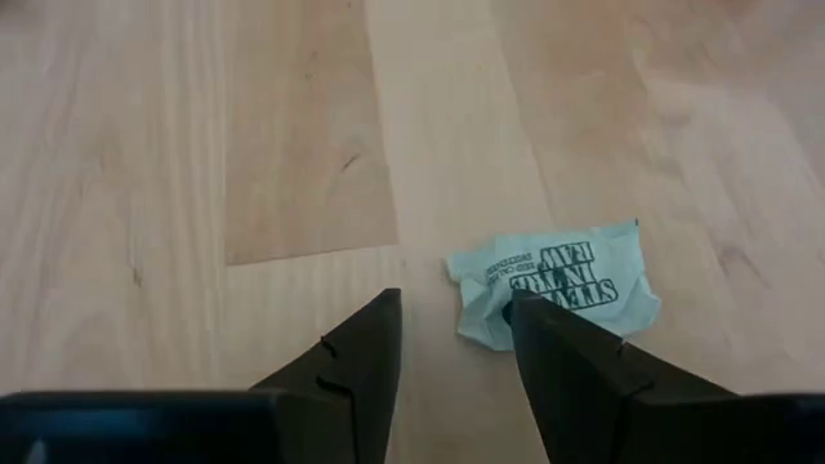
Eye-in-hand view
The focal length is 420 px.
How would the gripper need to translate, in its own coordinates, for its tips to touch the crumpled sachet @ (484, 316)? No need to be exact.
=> 8 millimeters to the right, 3 millimeters down, 0 millimeters back
